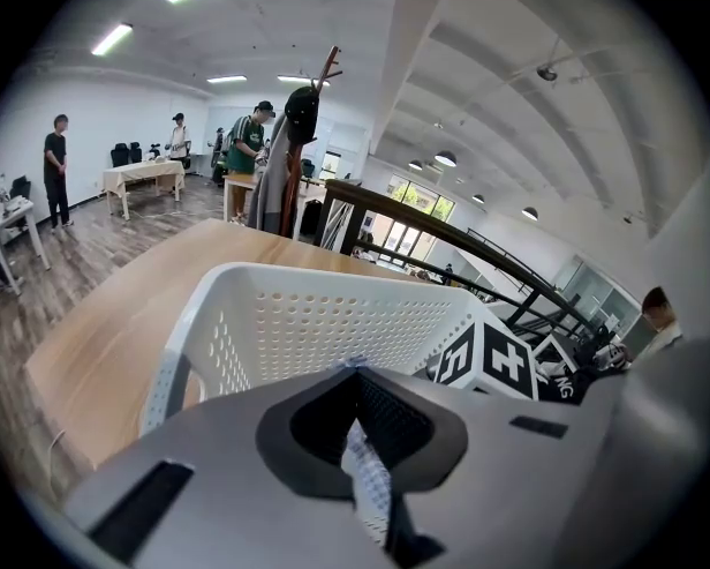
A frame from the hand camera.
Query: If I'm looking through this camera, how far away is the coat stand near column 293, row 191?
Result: 88.0 centimetres.
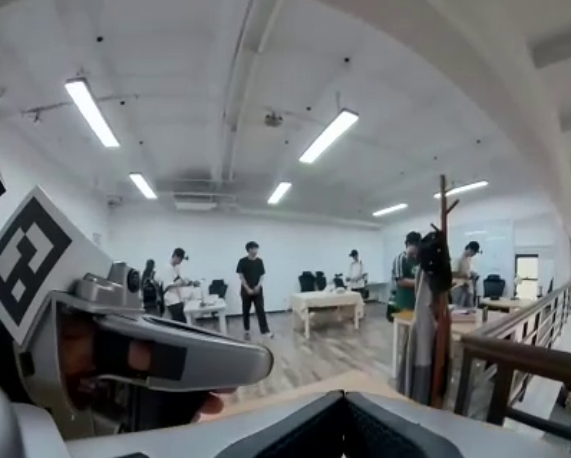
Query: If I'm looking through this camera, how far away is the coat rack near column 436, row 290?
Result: 79.3 centimetres.
